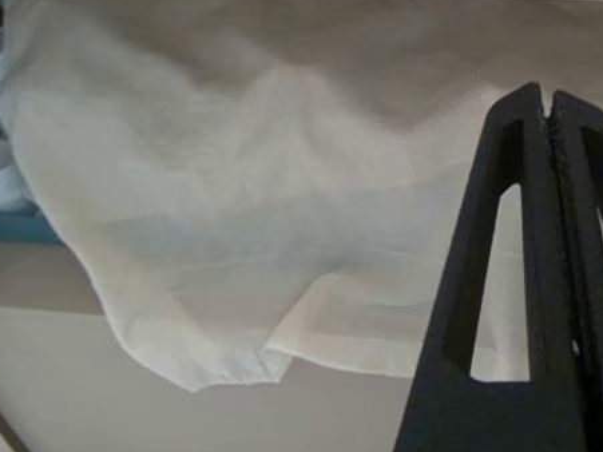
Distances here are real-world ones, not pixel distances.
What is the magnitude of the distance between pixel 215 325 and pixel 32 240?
0.24m

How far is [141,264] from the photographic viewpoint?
89.7 centimetres

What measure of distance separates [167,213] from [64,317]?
152mm

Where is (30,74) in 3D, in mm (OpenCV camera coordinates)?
(-256, -150, 901)

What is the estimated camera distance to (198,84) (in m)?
0.84

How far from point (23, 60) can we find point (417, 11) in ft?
1.29

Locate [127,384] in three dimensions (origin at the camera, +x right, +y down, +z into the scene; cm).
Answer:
(-17.7, 16.6, 99.7)

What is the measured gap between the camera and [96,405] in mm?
1053

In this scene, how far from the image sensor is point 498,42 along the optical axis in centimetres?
77.1

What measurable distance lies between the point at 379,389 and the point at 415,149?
269mm

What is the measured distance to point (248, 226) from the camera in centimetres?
87.0

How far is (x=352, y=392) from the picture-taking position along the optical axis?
0.91 m

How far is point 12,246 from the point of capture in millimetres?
991

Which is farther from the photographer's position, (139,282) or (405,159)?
(139,282)

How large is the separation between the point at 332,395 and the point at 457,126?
0.33 m

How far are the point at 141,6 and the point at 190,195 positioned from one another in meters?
0.20

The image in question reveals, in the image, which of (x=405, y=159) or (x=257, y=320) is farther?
(x=257, y=320)

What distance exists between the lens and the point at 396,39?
0.80 m

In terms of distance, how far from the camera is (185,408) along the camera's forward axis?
1.01m

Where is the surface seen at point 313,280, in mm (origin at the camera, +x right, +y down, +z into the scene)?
(16, 51, 873)
